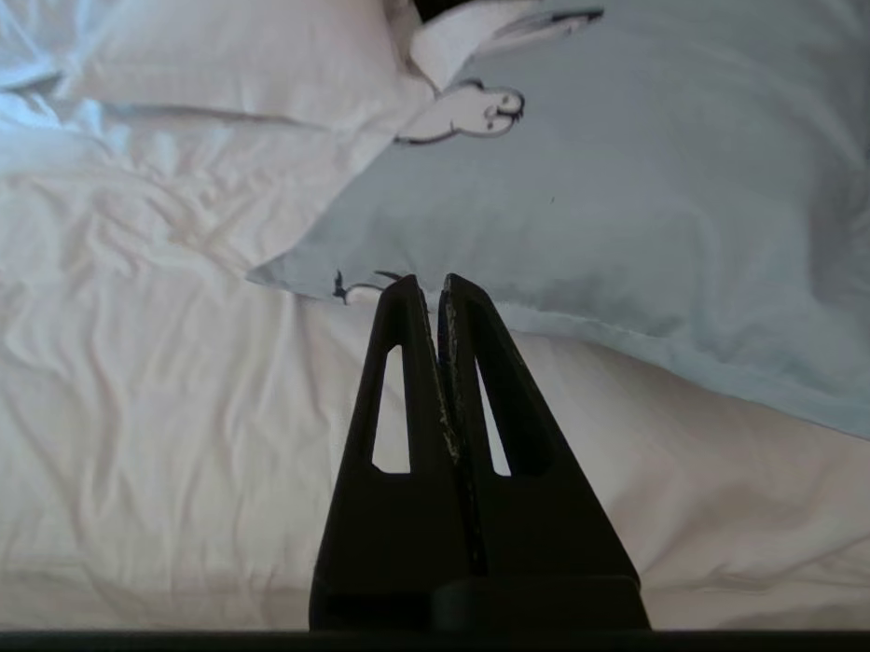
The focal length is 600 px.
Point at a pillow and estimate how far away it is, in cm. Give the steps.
Position in the image: (260, 48)
Endpoints: (96, 35), (400, 57)
Apparent span = sqrt((400 - 96)^2 + (57 - 35)^2) = 305 px
True span ≈ 38.5 cm
Depth = focal length * true span / apparent span = 600 * 38.5 / 305 = 75.7 cm
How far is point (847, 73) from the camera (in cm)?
36.9
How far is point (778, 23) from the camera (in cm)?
37.2
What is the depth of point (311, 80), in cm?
76.9
